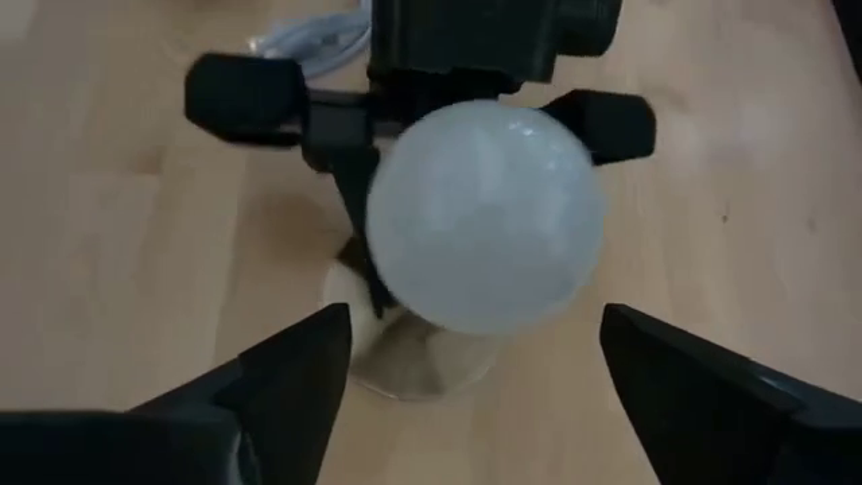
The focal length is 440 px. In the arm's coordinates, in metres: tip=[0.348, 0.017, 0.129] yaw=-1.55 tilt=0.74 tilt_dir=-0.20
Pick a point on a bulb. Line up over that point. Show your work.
Bulb: pixel (481, 214)
Spot straight below the gripper: (407, 365)
Error right in the image ≈ -0.005 m, after correcting for the viewing angle (in raw pixels, the point is right of the landing spot)
Error up in the image ≈ 0.019 m
Image right, in the arm's axes = (cos(yaw), sin(yaw)) = (cos(-1.55), sin(-1.55)) = (0.021, -1.000)
Image up, in the arm's axes = (-sin(yaw), cos(yaw)) = (1.000, 0.021)
Move = error right · image right + error up · image up = -0.005 · (0.021, -1.000) + 0.019 · (1.000, 0.021) = (0.019, 0.005) m
Target = tip + move = (0.348, 0.017) + (0.019, 0.005) = (0.367, 0.022) m
Distance to move = √(0.019² + 0.005²) = 0.01965 m
Lined up to begin with (within 0.02 m)? 0.01965 < 0.02, so yes
